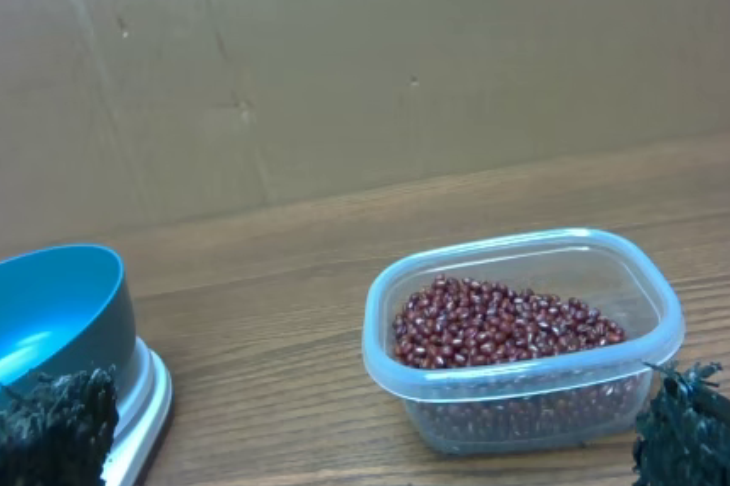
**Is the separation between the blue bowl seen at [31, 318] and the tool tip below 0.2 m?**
no

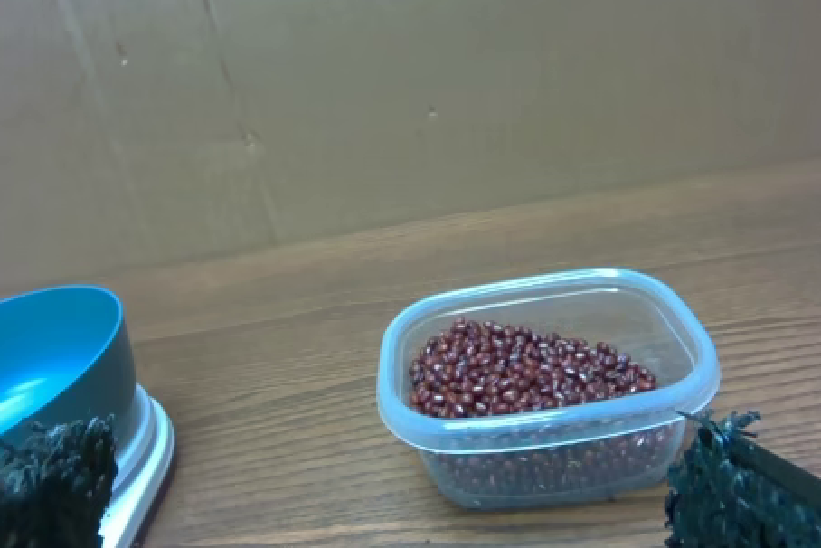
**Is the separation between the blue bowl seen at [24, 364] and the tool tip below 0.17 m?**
no

